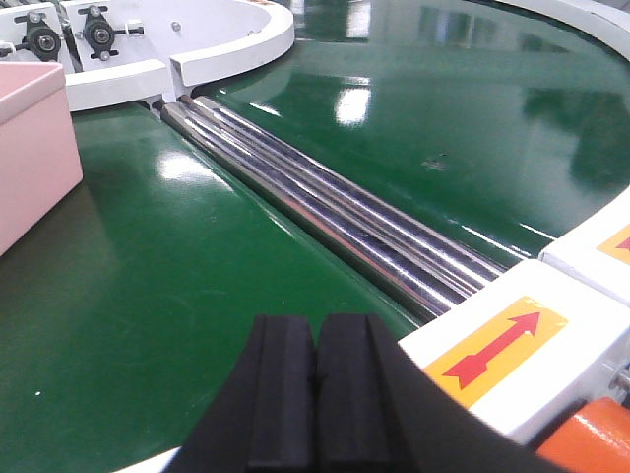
Of the two, the point at (441,105) and the point at (13,219), which one is farther back?
the point at (441,105)
If I'm looking through this camera, how far away is the pink bin?
37.3 cm
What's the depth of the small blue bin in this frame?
not in view
